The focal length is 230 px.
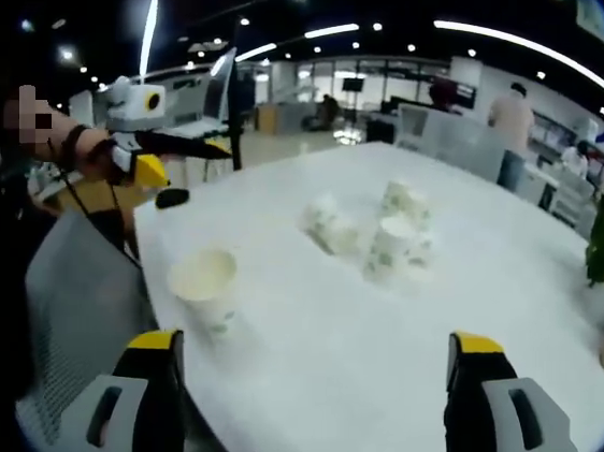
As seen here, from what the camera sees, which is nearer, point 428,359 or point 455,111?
point 428,359

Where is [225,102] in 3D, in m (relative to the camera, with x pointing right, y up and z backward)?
(-0.220, 0.351, -0.554)

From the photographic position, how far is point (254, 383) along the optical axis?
0.606 feet

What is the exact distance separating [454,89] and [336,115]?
3537 millimetres

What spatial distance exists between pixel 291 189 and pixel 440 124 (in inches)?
35.18

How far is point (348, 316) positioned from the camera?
0.850 ft

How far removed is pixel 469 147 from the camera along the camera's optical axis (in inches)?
32.66

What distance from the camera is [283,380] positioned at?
0.189 m

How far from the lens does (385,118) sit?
3891 millimetres

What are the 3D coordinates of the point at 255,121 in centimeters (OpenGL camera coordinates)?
(-118.5, 260.8, -521.8)

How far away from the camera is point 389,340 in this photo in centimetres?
22.5

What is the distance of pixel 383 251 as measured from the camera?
280 mm

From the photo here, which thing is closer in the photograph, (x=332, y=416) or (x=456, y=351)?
(x=456, y=351)

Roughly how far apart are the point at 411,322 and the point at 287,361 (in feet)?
0.517

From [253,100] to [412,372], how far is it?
6268 mm

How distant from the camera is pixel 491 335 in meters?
0.203

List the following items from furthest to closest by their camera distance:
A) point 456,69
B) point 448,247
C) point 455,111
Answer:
point 456,69 > point 455,111 > point 448,247

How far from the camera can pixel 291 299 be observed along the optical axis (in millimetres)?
283

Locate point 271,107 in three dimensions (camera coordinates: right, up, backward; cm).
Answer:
(-71.3, 267.4, -464.8)

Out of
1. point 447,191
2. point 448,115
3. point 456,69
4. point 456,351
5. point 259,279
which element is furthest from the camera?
point 456,69

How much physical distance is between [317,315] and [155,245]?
330 millimetres

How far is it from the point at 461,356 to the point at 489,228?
0.554 m
